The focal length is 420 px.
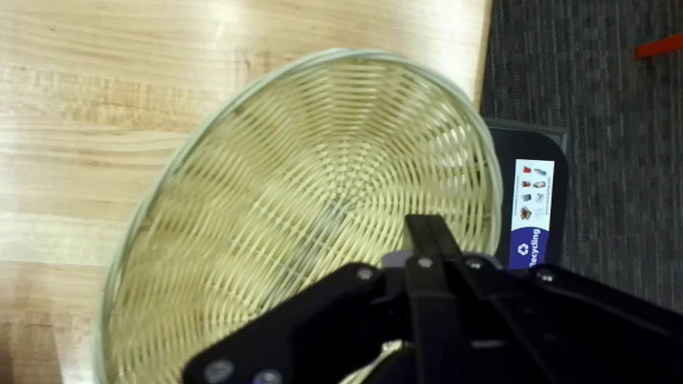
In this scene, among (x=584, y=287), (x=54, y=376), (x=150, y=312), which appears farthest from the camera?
(x=54, y=376)

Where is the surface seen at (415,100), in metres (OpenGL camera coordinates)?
(0.039, 0.048, -0.221)

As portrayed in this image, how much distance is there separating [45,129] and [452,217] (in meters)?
0.226

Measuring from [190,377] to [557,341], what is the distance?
73mm

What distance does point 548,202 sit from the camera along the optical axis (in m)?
0.796

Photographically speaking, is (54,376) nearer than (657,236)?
Yes

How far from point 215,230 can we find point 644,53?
1634 mm

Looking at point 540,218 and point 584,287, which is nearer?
point 584,287

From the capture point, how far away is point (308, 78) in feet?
0.678

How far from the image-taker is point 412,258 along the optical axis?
12.8 cm

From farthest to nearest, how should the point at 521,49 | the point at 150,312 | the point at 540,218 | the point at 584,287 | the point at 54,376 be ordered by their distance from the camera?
the point at 521,49 → the point at 540,218 → the point at 54,376 → the point at 150,312 → the point at 584,287

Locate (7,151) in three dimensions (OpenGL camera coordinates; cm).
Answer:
(-17.9, 2.2, -23.1)

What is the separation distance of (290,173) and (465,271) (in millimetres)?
146

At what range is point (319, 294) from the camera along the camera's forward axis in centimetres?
10.9

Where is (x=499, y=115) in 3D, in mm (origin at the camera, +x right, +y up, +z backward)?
(508, 246, -1353)

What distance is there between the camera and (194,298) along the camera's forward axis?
241 millimetres

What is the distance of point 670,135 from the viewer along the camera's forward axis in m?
1.443

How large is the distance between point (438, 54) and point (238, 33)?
0.119 meters

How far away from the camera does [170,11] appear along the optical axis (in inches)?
9.28

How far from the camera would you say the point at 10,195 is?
9.17 inches

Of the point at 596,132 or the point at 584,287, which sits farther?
the point at 596,132

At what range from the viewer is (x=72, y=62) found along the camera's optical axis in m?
0.231

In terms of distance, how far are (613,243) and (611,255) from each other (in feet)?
0.140
